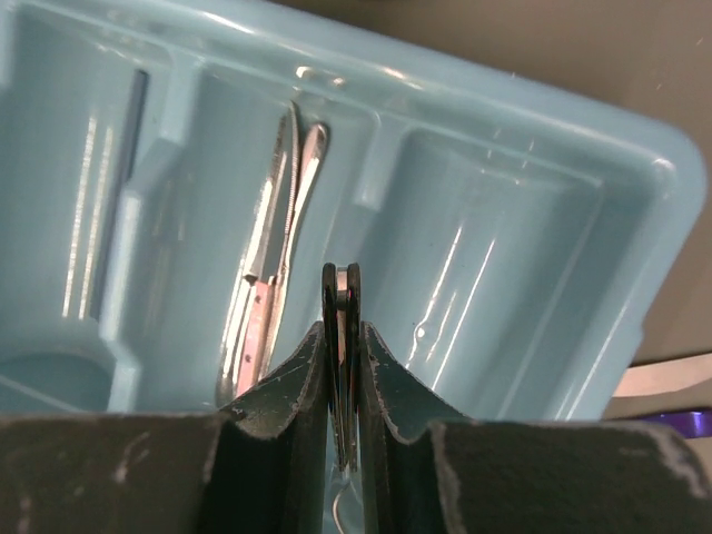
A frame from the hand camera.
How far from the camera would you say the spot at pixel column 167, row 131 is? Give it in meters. About 0.249 m.
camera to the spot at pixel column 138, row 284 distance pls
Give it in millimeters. About 255 mm.
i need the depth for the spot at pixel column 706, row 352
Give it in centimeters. About 27.4 cm.
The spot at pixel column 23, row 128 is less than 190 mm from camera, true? Nope.
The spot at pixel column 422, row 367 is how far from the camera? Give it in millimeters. About 300 mm.
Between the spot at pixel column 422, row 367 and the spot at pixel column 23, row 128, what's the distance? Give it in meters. About 0.304 m.
